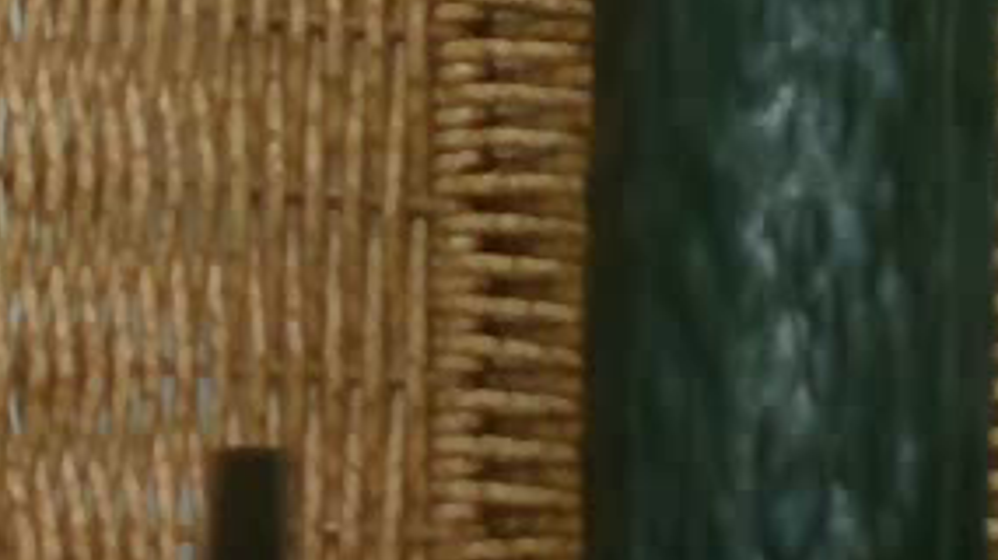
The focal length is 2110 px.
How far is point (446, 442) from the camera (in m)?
0.26
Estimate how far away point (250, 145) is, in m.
0.25
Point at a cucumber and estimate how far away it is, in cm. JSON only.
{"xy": [793, 145], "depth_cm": 18.6}
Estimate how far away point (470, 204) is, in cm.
25.8
